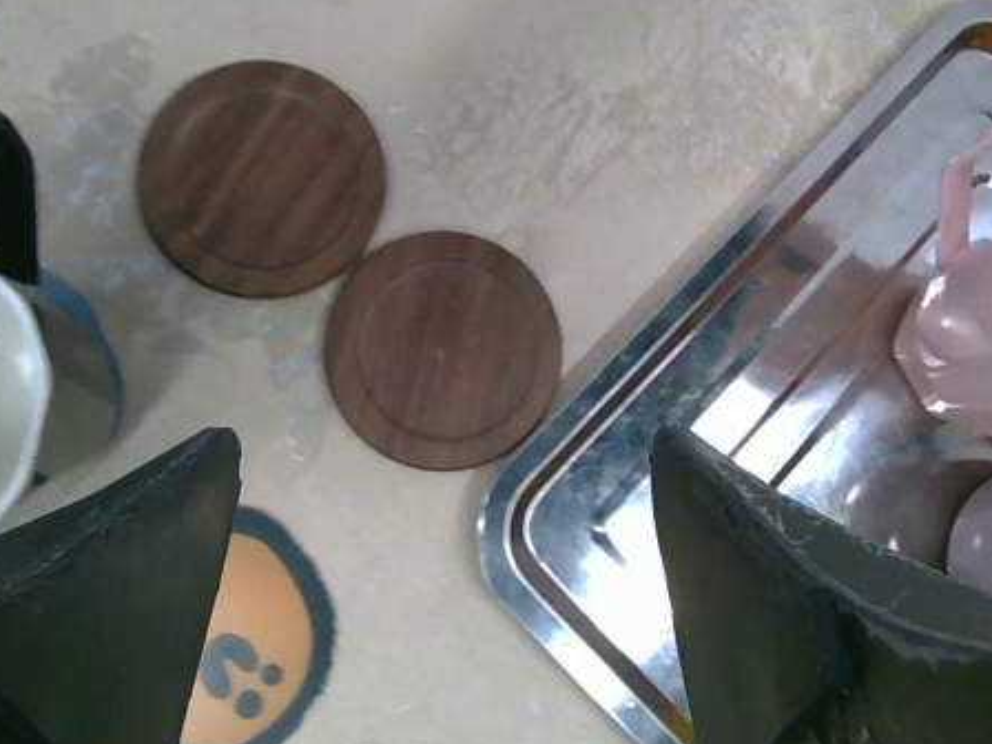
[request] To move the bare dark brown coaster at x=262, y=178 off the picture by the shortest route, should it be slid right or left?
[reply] left
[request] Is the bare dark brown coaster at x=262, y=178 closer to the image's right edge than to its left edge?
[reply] no
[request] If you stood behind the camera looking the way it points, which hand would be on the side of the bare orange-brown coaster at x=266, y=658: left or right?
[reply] left
